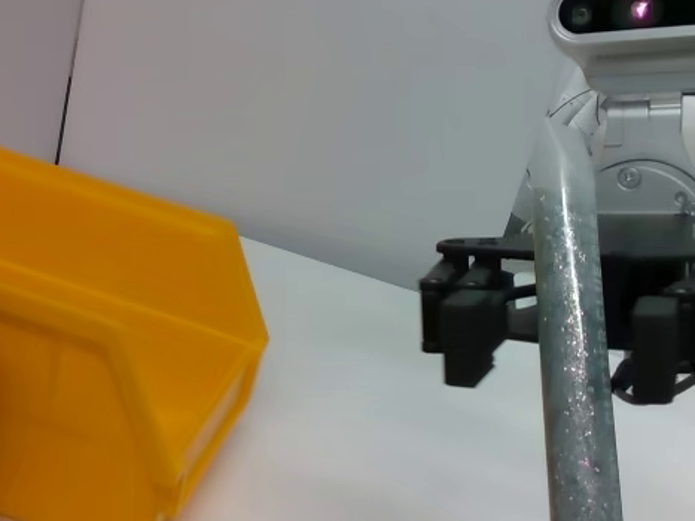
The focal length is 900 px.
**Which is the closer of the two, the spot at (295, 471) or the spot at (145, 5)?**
spot at (295, 471)

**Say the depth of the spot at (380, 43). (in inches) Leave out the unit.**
29.6

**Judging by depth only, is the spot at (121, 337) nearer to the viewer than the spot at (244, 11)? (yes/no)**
Yes

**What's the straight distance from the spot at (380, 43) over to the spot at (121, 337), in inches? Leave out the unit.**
18.2

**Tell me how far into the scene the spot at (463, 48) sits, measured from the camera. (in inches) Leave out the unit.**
29.3

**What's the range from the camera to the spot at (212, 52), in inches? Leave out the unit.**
30.6

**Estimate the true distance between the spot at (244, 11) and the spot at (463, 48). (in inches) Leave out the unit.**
7.3

